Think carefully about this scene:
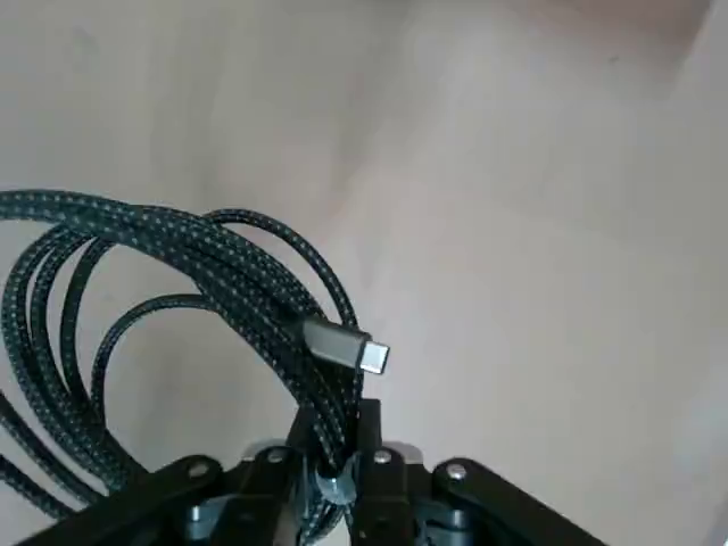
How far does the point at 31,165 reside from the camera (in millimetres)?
344

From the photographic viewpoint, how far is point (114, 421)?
40.3 centimetres

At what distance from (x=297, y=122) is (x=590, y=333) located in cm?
29.5

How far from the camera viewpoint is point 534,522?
3.33 inches

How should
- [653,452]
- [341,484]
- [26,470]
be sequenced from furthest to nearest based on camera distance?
1. [653,452]
2. [26,470]
3. [341,484]

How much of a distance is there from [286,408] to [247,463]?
298 mm

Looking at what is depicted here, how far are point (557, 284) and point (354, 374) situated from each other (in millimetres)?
278

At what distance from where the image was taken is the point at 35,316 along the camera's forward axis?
0.477 ft

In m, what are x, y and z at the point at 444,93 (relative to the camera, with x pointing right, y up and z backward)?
(0.058, 0.137, -0.325)

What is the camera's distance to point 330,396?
0.416ft

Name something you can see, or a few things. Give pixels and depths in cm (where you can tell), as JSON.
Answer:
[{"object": "braided cable", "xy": [192, 255]}, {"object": "silver plug", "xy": [345, 346], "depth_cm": 12.2}]

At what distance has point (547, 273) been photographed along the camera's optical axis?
1.174ft

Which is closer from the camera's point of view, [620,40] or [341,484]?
[341,484]

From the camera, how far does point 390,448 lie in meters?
0.111

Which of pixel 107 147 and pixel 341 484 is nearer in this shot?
pixel 341 484

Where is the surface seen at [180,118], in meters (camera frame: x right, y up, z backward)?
(-0.141, 0.122, -0.334)

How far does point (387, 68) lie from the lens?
1.054 ft

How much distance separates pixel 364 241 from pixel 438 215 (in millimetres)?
62
